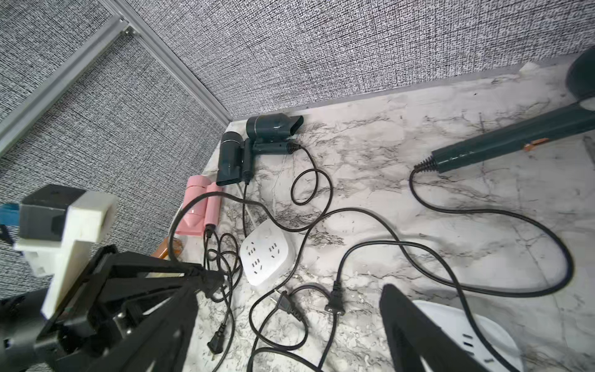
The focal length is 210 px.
x, y, z in inches of the white power strip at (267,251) relative to the camera (x forward, y left, z up)?
15.4, 1.6, -4.9

x, y, z in inches of the plug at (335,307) relative to the camera (x forward, y left, z up)?
11.5, -2.6, -6.6

